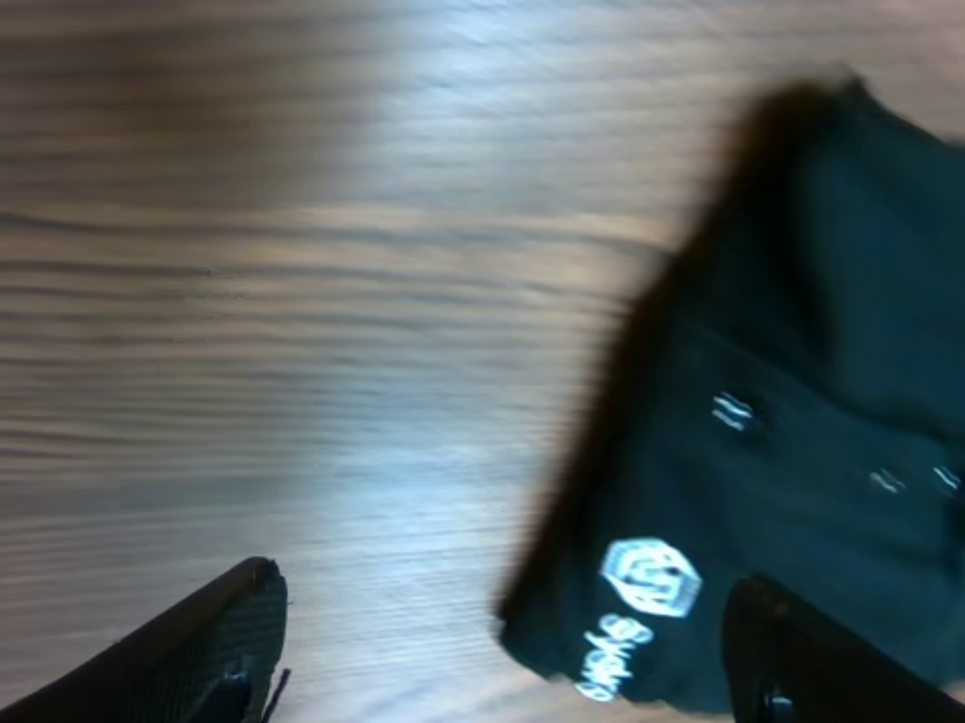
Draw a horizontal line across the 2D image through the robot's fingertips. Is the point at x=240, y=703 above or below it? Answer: below
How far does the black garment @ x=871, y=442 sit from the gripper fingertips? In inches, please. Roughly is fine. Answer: 5 inches
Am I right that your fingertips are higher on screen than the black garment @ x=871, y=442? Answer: no
